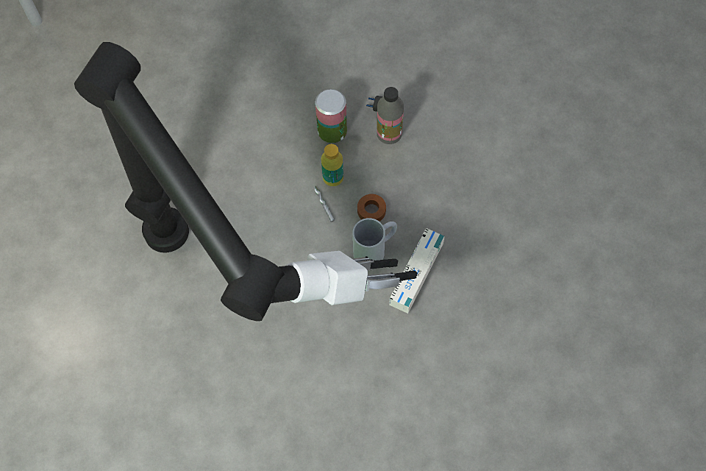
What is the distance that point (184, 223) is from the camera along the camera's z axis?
1.931 metres

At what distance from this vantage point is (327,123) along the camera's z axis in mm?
1974

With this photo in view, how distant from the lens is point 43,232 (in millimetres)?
1964

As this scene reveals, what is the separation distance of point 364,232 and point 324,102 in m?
0.293

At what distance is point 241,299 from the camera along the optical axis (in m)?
1.372

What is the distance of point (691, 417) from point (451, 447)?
1.540ft

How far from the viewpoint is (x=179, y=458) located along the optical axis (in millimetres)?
1752

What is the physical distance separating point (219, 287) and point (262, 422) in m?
0.302

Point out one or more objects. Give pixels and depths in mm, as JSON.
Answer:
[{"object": "box", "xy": [420, 264], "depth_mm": 1879}, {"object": "bottle", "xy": [332, 165], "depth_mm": 1928}]

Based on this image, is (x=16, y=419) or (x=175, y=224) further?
(x=175, y=224)

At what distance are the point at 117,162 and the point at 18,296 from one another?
1.190ft

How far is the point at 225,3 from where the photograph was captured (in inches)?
87.65

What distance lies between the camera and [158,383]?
1.817m

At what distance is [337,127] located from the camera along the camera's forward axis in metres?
1.994

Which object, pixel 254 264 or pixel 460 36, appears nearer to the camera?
pixel 254 264

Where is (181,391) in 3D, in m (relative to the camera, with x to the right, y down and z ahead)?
(-0.339, 0.309, 1.809)

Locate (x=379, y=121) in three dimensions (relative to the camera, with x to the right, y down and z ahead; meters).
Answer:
(0.057, -0.247, 1.990)

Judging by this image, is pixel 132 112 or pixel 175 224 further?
pixel 175 224
